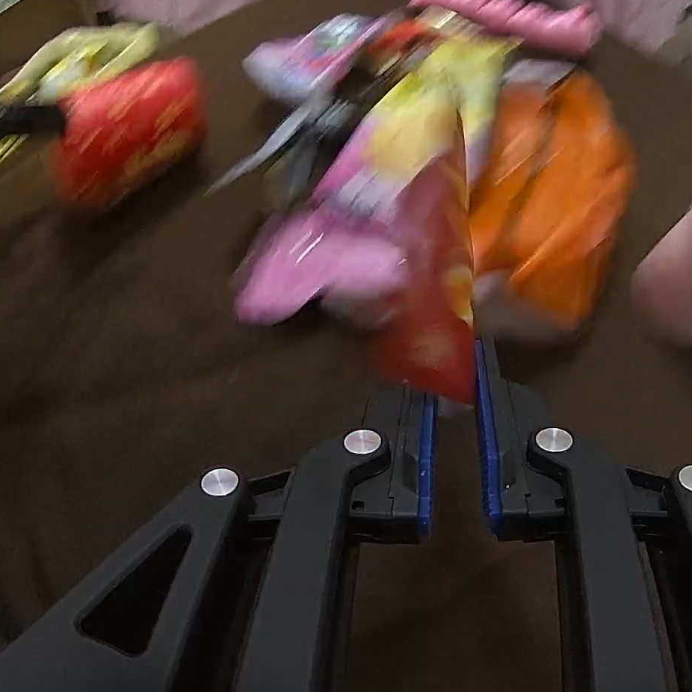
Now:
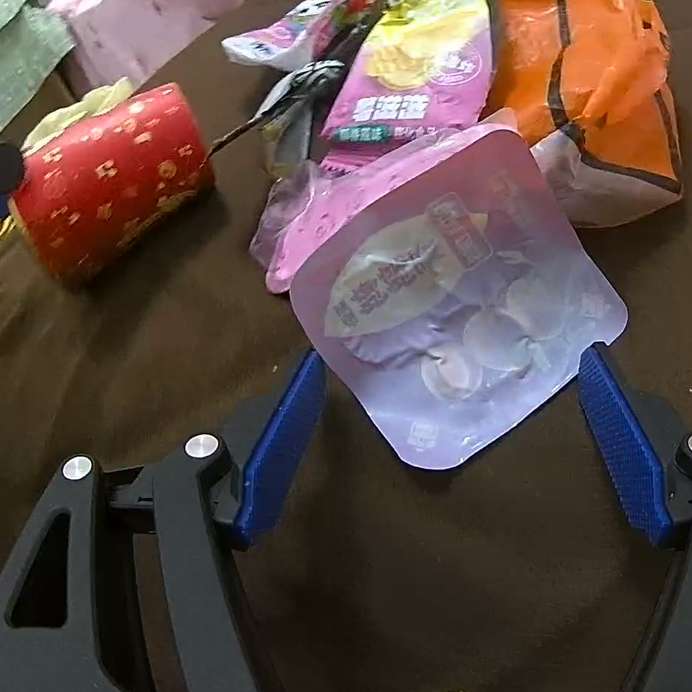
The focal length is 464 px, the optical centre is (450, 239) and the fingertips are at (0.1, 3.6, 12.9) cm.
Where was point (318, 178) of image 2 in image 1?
[302, 227]
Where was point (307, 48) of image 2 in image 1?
[323, 87]
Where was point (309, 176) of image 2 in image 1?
[294, 221]
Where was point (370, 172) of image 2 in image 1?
[344, 244]
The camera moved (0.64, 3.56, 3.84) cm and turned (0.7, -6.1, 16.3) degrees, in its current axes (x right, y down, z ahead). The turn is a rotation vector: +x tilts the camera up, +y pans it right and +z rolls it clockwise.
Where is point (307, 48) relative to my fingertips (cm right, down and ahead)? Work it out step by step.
Match in image 1: (323, 87)
Lens distortion: too large to triangulate
Estimated depth ≈ 20.4 cm
Right of the camera ≈ -6.9 cm
Down from the camera ≈ -9.2 cm
Offset = (right, down, depth) − fingertips = (-6.9, -9.2, 20.4) − (0.1, 3.6, 12.9) = (-7.0, -12.8, 7.5) cm
If I closed now, would that point be between the fingertips? no
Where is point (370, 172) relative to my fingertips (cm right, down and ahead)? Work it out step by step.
Match in image 1: (344, 244)
Lens distortion: small
With the camera's turn undone = (344, 244) rotated by (-0.7, 6.1, -16.3) degrees = (401, 272)
Disparity in y = 272 − 172 = 100 px
Pixels from centre = 272 − 239 = 33 px
Depth = (focal length × move down − pixels from centre × move ahead) ÷ disparity = (464 × 3.56 − 33 × 3.84) ÷ 100 = (1651.84 − 126.72) ÷ 100 = 1525.12 ÷ 100 = 15.3 cm
Right of the camera = (x − centre x) × depth ÷ focal length = (370 − 450) × 15.3 ÷ 464 = -2.6 cm
Down from the camera = (y − centre y) × depth ÷ focal length = (172 − 239) × 15.3 ÷ 464 = -2.2 cm
Offset = (right, down, depth) − fingertips = (-2.6, -2.2, 15.3) − (0.1, 3.6, 12.9) = (-2.7, -5.8, 2.4) cm
If I closed now, would that point be between the fingertips? no
